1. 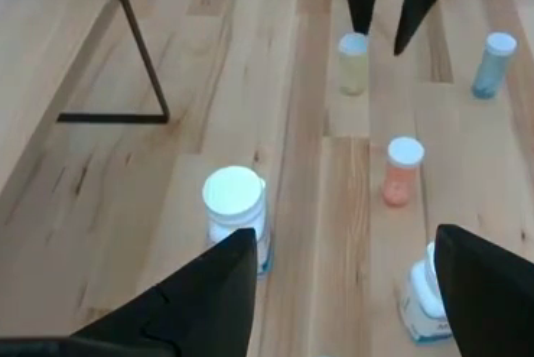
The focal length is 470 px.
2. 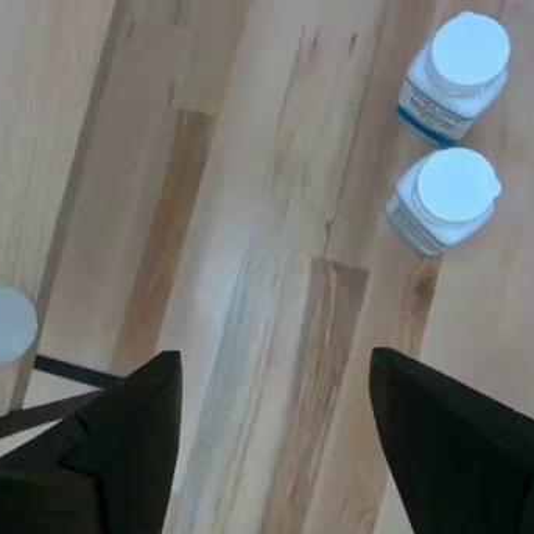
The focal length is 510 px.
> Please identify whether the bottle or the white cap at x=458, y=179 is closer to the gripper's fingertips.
the white cap
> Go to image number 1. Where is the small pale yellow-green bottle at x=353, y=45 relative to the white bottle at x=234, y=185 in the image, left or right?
right
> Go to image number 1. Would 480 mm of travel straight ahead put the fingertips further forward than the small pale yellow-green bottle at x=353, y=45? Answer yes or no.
yes
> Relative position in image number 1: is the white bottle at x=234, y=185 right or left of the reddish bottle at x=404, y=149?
left
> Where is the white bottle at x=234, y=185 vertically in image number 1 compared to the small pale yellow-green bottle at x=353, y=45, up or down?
down
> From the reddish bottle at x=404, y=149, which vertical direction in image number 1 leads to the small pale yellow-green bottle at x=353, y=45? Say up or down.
up
